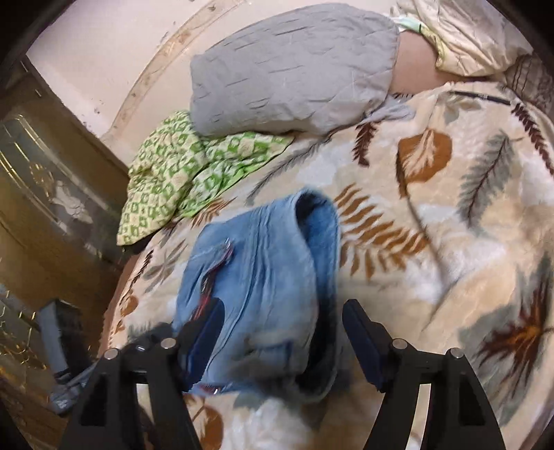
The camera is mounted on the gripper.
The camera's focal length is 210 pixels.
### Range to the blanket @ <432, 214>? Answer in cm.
Around 17.6 cm

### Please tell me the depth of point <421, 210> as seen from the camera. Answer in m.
Around 0.189 m

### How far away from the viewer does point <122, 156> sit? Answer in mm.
Around 968 mm

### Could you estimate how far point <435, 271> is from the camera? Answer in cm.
Around 15.7 cm

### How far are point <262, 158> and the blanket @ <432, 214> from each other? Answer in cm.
Around 40.0 cm

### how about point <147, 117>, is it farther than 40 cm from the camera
Yep

